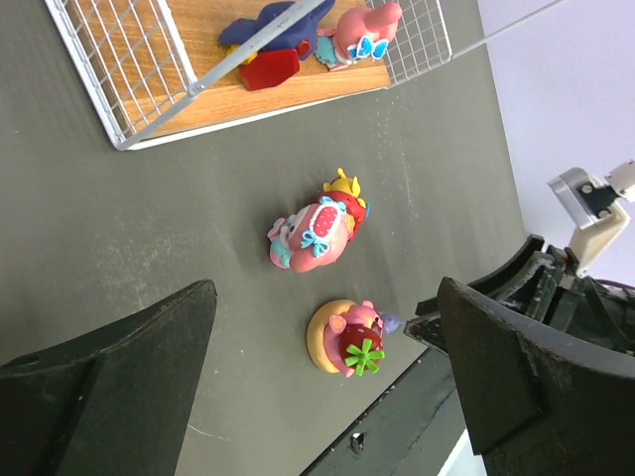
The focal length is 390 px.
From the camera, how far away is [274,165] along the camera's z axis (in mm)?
291

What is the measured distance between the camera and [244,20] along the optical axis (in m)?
0.24

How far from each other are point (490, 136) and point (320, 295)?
50.8cm

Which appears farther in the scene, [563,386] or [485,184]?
[485,184]

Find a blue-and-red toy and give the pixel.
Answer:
(268, 50)

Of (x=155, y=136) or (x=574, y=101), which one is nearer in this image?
(x=155, y=136)

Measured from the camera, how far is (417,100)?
0.47m

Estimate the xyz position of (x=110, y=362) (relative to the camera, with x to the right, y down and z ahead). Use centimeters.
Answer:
(-4.4, 2.6, 7.9)

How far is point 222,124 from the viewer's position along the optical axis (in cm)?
25.8

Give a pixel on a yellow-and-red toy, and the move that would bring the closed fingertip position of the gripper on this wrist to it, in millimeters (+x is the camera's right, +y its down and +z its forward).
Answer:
(344,189), offset (16, -57, 150)

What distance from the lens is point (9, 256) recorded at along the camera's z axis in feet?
0.55

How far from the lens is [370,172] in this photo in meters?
0.38

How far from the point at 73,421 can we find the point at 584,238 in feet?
0.97

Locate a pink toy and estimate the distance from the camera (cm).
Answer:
[363, 36], 28.7 cm

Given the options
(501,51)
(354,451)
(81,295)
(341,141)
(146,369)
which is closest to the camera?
(146,369)

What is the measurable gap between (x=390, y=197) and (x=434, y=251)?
3.99 inches

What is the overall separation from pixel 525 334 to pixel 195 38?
245 millimetres

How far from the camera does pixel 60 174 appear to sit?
18.7 cm

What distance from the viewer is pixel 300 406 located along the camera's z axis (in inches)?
11.07

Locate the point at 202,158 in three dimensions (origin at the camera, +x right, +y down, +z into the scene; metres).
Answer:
(-0.076, -0.051, 0.246)
